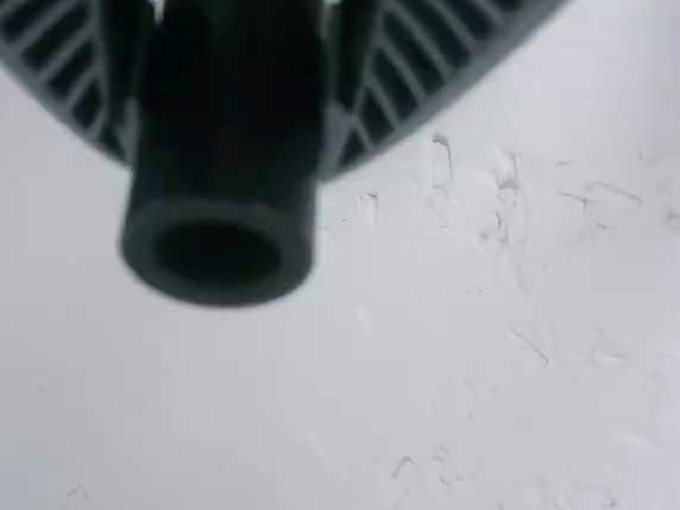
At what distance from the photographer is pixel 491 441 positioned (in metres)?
0.26

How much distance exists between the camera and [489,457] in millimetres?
260

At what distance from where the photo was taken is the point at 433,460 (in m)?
0.26

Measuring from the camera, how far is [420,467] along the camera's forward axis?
26.0cm

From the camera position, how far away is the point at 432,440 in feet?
0.86

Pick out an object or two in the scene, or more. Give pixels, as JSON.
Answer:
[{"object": "black sleeve", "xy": [222, 216]}]
